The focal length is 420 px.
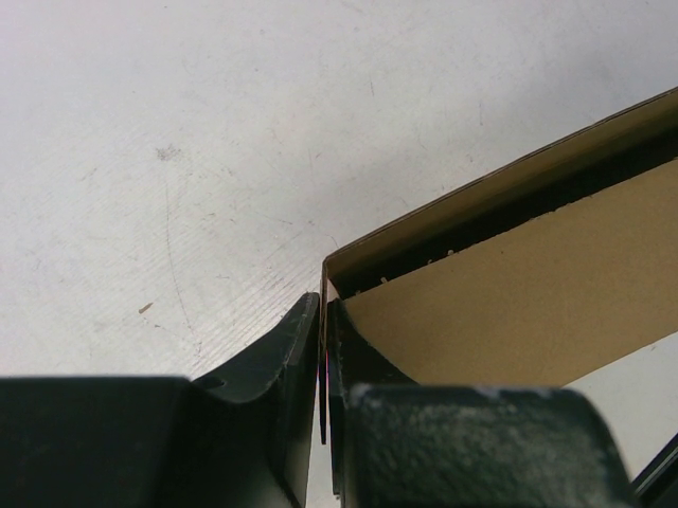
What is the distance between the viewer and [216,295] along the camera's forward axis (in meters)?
0.327

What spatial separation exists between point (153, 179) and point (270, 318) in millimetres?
151

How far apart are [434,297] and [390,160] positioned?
23.7 cm

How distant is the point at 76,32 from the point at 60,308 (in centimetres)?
24.3

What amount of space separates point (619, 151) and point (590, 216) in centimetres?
4.4

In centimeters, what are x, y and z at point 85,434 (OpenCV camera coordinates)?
(-1.9, 1.3, 3.1)

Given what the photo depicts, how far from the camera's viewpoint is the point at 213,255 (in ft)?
1.091

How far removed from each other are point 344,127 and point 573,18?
0.249 metres

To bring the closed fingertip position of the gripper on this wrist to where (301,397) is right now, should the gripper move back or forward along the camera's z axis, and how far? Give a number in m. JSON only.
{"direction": "back", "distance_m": 0.041}

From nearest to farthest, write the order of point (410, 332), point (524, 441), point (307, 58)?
point (524, 441), point (410, 332), point (307, 58)

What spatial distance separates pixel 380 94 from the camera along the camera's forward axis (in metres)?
0.365

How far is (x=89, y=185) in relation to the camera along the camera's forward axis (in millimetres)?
338

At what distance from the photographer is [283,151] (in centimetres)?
35.1

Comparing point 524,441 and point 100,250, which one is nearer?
point 524,441

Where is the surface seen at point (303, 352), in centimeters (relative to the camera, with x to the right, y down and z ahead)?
(-0.8, 2.3, 10.1)

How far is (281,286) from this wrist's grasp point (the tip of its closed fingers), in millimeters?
185

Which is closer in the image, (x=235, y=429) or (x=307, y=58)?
(x=235, y=429)

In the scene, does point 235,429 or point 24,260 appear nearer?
point 235,429

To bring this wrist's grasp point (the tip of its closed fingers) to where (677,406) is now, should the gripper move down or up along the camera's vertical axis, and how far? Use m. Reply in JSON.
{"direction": "down", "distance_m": 0.101}

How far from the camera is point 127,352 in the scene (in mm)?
316

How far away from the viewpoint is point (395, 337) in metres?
0.136

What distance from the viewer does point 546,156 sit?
154mm

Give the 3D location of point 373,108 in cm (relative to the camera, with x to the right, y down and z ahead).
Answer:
(3.2, -13.1, 36.3)

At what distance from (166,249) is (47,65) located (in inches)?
7.82

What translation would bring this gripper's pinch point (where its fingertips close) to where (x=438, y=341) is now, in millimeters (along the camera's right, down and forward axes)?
(38, 10, -12)

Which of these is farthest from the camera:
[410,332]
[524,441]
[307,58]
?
[307,58]

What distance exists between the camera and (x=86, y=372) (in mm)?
312
